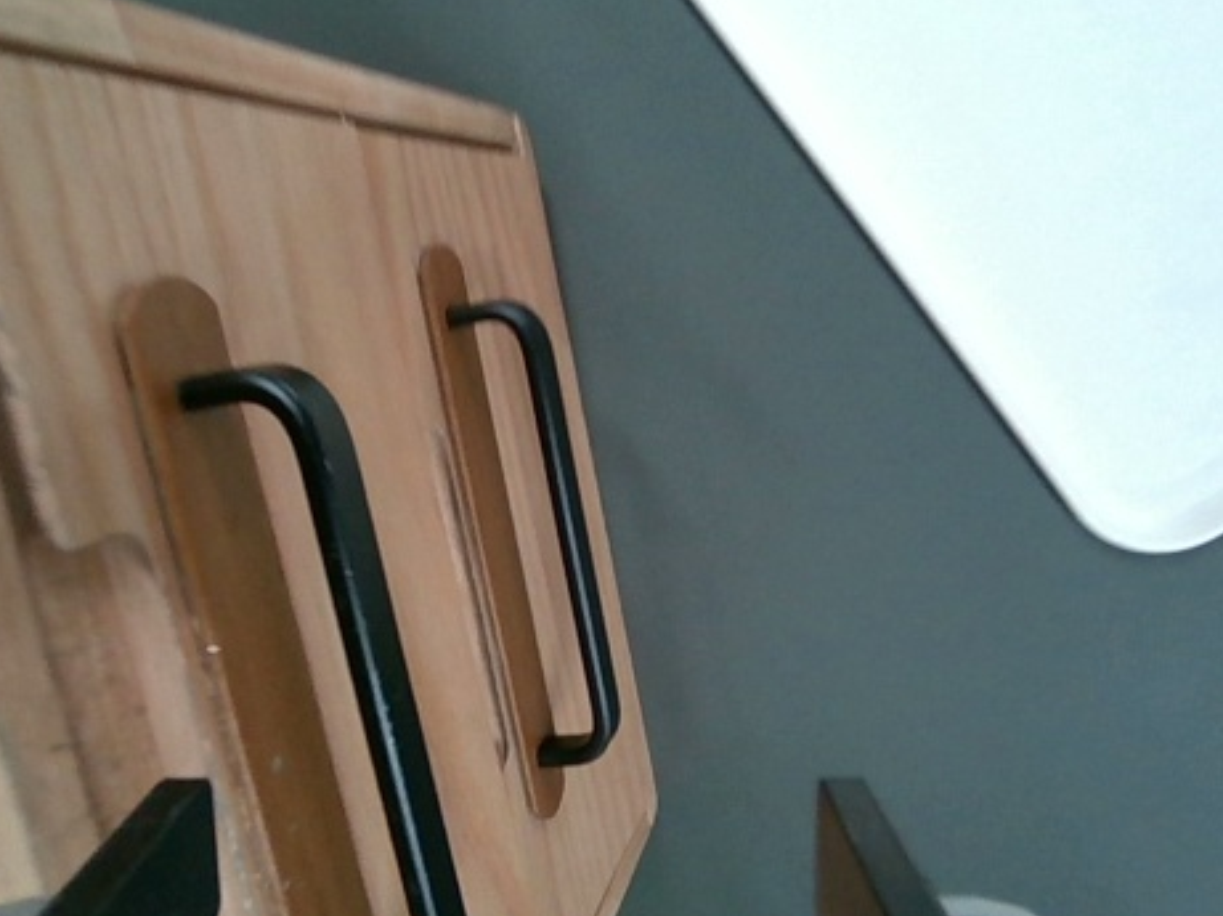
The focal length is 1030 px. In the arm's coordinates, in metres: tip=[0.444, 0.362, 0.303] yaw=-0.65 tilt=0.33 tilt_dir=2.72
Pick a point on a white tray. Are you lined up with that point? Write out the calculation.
White tray: pixel (1083, 54)
Spot straight below the gripper: (780, 424)
Offset right in the picture ≈ 0.111 m
Offset up in the picture ≈ 0.146 m
Picture right, in the arm's axes = (cos(yaw), sin(yaw)) = (cos(-0.65), sin(-0.65)) = (0.796, -0.605)
Picture up, in the arm's axes = (-sin(yaw), cos(yaw)) = (0.605, 0.796)
Move = offset right · picture right + offset up · picture up = 0.111 · (0.796, -0.605) + 0.146 · (0.605, 0.796) = (0.177, 0.049) m
New position = tip + move = (0.444, 0.362) + (0.177, 0.049) = (0.621, 0.411) m
Distance to move = √(0.177² + 0.049²) = 0.184 m
Lined up (within 0.02 m)? 0.184 ≥ 0.02, so no
